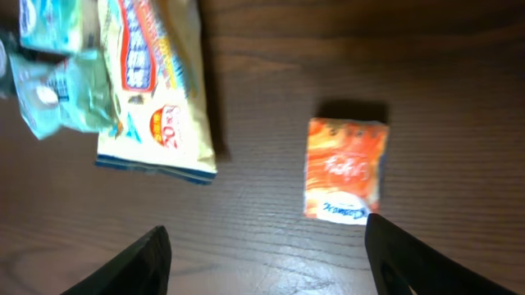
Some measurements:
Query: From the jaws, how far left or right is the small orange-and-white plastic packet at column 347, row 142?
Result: Right: 5.7 centimetres
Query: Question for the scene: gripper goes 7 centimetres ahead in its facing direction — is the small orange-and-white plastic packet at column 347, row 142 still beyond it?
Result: Yep
